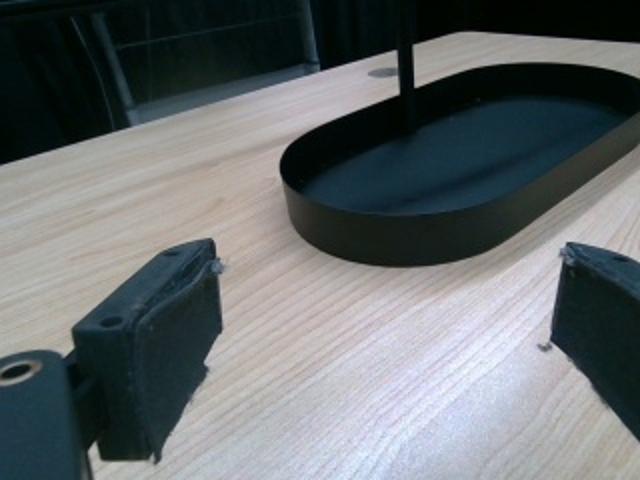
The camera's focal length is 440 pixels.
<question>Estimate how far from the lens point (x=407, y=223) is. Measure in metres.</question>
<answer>0.207 m.</answer>
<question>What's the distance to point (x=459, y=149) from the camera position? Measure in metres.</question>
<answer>0.330 m.</answer>
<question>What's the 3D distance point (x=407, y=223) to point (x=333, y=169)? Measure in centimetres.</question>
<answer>13.0 cm.</answer>
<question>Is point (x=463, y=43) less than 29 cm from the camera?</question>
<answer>No.</answer>
